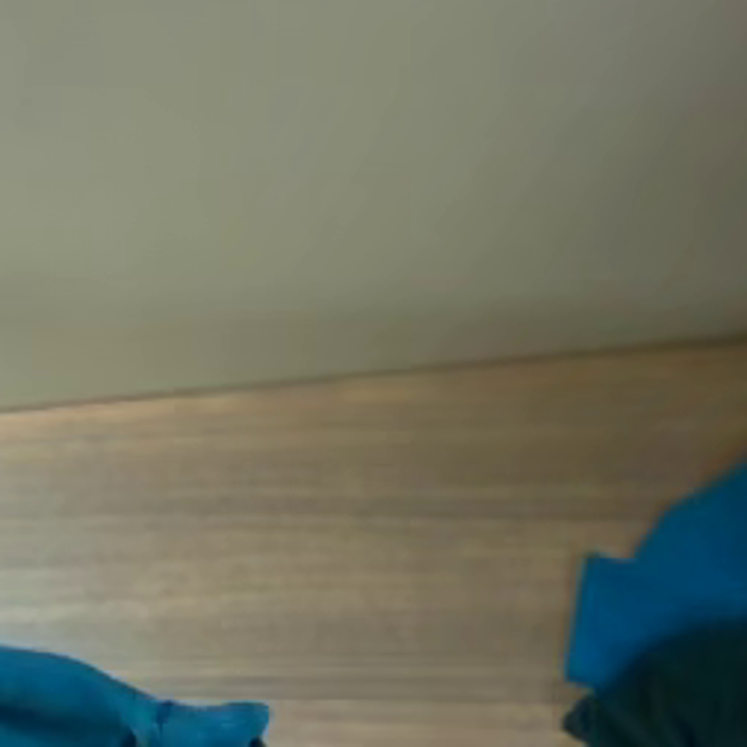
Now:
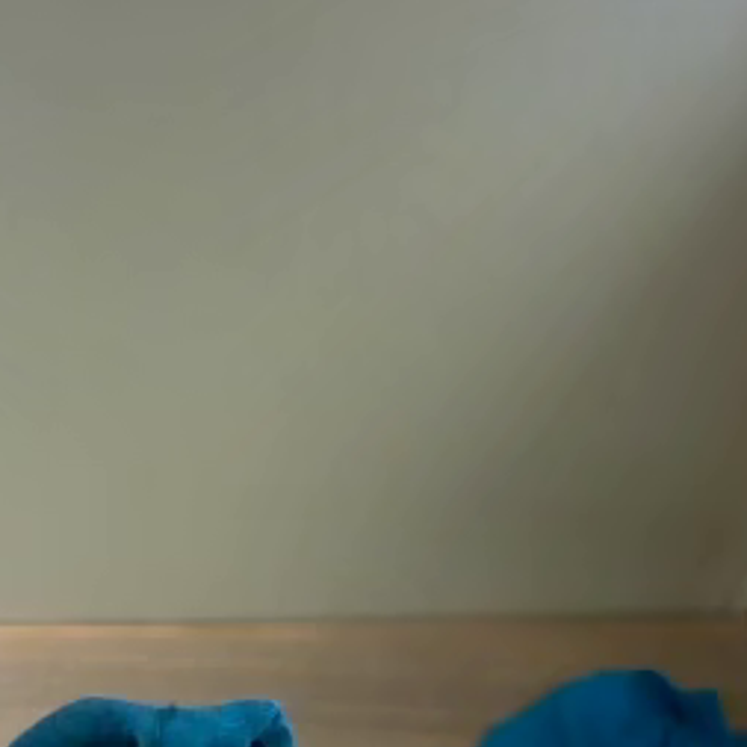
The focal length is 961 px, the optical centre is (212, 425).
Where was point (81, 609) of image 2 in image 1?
[119, 385]
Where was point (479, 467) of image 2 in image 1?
[651, 141]
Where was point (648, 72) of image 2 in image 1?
out of view
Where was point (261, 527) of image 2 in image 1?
[327, 263]
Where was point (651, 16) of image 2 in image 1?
out of view
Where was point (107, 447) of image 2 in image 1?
[83, 185]
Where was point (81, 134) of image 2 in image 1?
out of view
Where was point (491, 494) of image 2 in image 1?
[672, 179]
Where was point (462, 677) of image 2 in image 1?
[627, 436]
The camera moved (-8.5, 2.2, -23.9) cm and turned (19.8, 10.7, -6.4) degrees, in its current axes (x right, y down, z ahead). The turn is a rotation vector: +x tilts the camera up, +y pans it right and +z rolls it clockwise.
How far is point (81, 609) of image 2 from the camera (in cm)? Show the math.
In image 1: (119, 385)
Lens distortion: small
Corrected for the turn = (119, 385) rotated by (-19.8, -10.7, 6.4) degrees = (-92, 710)
Parallax in x = -92 - 81 = -173 px
Pixels from centre = -92 - 212 = -304 px
Depth = (focal length * move right - pixels from centre * move ahead) / parallax = (961 * (-8.5) - (-304) * (-23.9)) / (-173) = (-8168.5 - 7265.6) / (-173) = -15434.1 / (-173) = 89.2 cm
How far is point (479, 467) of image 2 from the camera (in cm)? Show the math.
In image 1: (651, 141)
Lens distortion: small
Corrected for the turn = (651, 141) rotated by (-19.8, -10.7, 6.4) degrees = (446, 524)
Parallax in y = 524 - 467 = 57 px
Pixels from centre = 524 - 425 = 99 px
Depth = (focal length * move down - pixels from centre * move ahead) / parallax = (961 * 2.2 - 99 * (-23.9)) / 57 = (2114.2 - (-2366.1)) / 57 = 4480.3 / 57 = 78.6 cm
